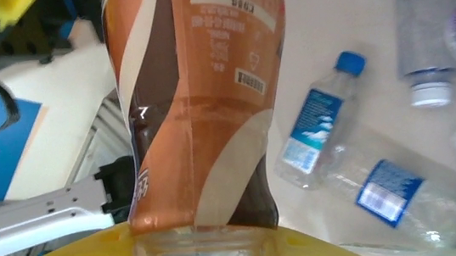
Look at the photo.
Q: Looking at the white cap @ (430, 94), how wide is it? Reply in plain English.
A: In reality, the white cap @ (430, 94) is 0.024 meters wide.
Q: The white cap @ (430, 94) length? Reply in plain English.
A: Based on the photo, the length of the white cap @ (430, 94) is estimated at 0.036 meters.
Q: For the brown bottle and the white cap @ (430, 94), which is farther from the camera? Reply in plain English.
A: Checking the brown bottle against the white cap @ (430, 94), the farther from the camera turns out to be the white cap.
